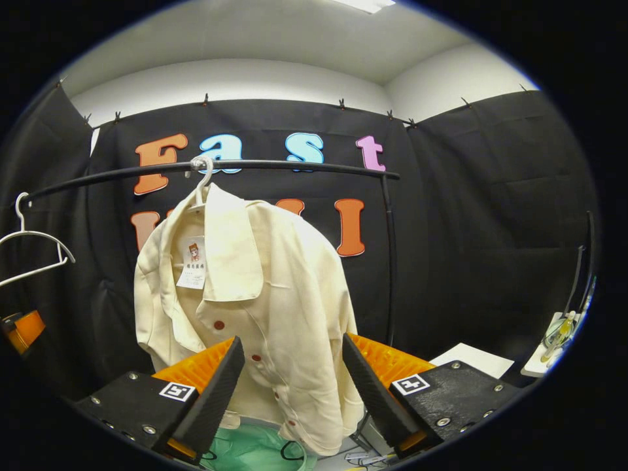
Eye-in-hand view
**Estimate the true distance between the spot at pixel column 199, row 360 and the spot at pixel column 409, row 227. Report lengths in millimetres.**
1287 mm

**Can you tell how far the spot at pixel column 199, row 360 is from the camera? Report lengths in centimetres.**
9 cm

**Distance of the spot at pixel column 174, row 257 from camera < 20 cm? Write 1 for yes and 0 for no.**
0

